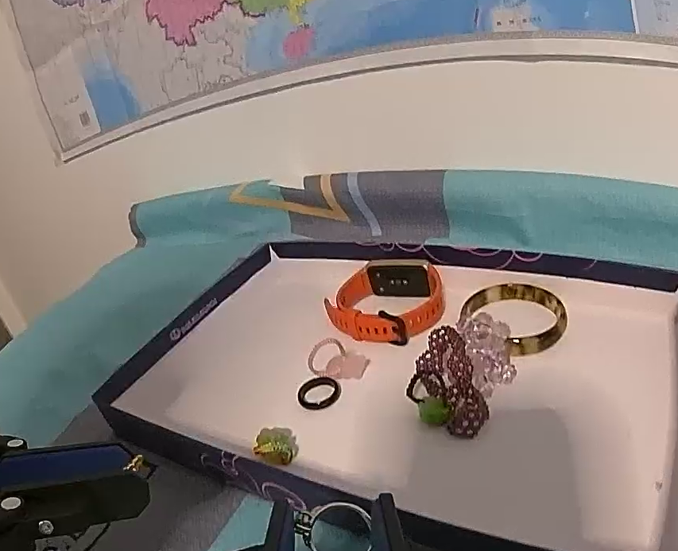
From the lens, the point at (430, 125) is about 39.4 centimetres away.
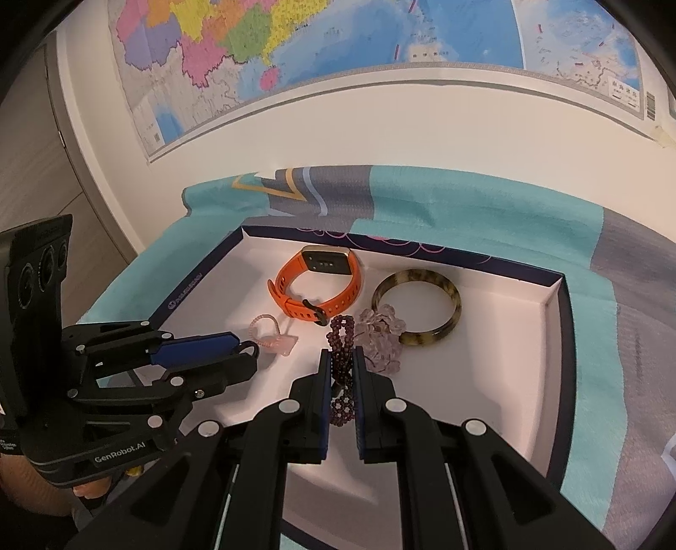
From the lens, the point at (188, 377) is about 11.2 centimetres away.
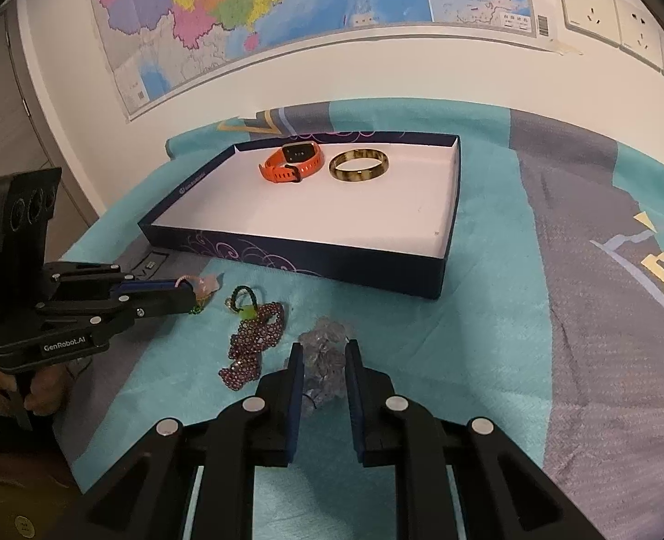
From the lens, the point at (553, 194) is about 19.8 centimetres away.
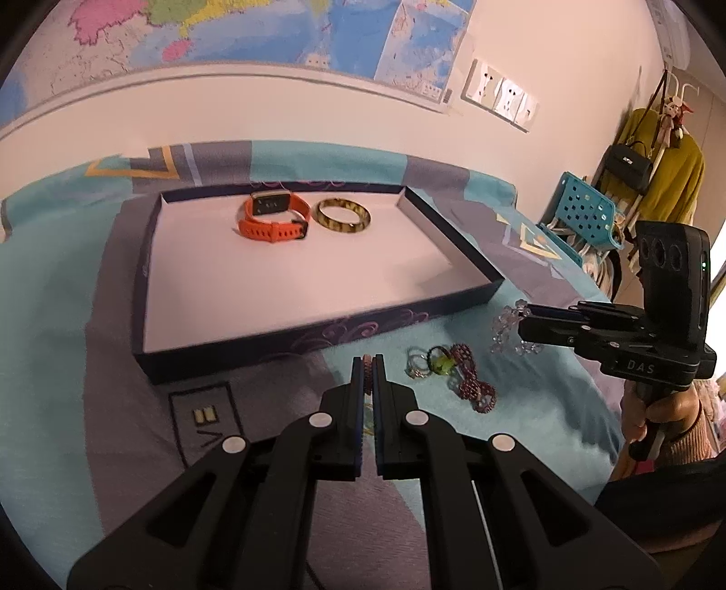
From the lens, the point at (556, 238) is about 78.3 centimetres away.
